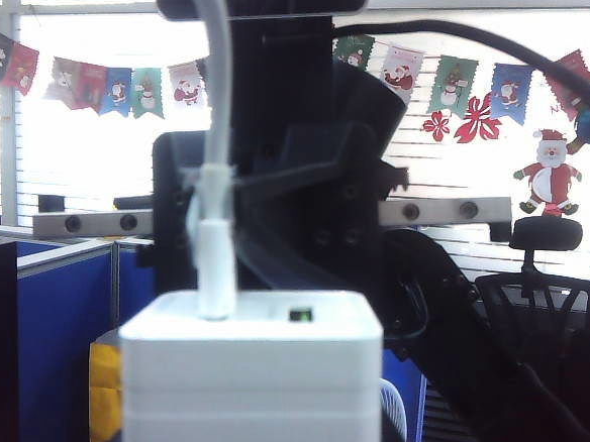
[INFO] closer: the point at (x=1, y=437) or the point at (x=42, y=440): The point at (x=1, y=437).
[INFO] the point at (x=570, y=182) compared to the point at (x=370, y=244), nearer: The point at (x=370, y=244).
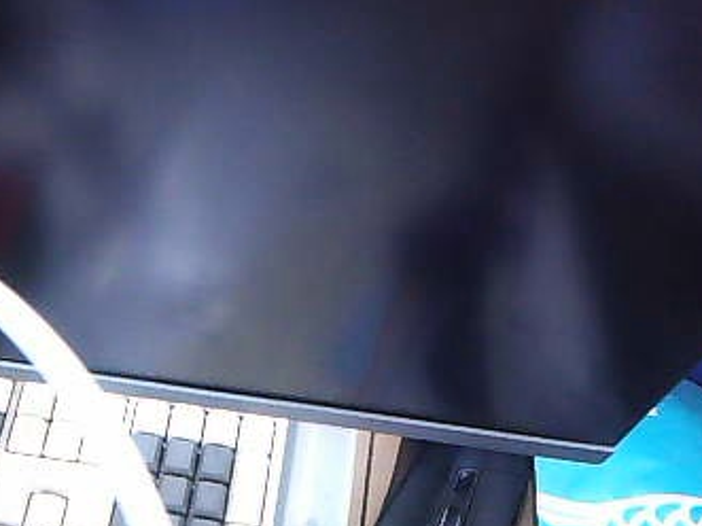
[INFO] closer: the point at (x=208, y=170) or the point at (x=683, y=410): The point at (x=208, y=170).
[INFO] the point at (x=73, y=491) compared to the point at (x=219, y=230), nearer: The point at (x=219, y=230).
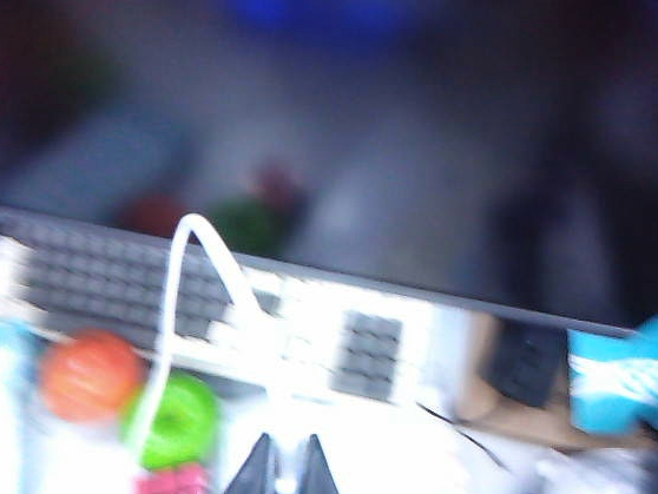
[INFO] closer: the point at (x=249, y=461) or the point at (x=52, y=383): The point at (x=249, y=461).
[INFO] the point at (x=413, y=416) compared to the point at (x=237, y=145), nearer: The point at (x=237, y=145).
